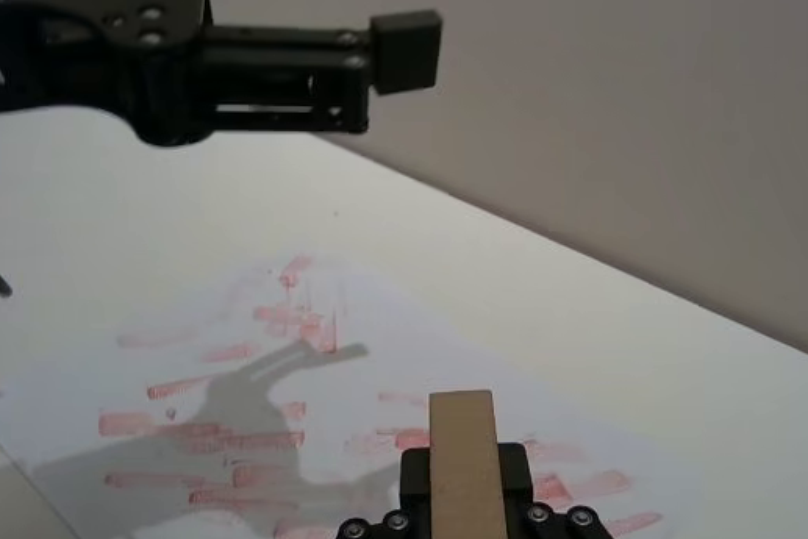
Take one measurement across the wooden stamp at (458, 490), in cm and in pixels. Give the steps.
Real span ≈ 1.8 cm
Opposite edges: (430, 492), (504, 489)
Span in pixels = √((504 - 430)² + (492 - 489)²) = 74 px
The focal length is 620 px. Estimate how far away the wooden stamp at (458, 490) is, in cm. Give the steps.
Depth = focal length · real span / span in pixels = 620 · 1.8 / 74 = 15.1 cm
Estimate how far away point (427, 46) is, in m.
0.171
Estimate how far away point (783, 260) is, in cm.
38.8
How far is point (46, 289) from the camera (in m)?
0.371
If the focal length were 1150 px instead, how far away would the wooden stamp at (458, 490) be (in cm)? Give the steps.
Depth = focal length · real span / span in pixels = 1150 · 1.8 / 74 = 28.0 cm
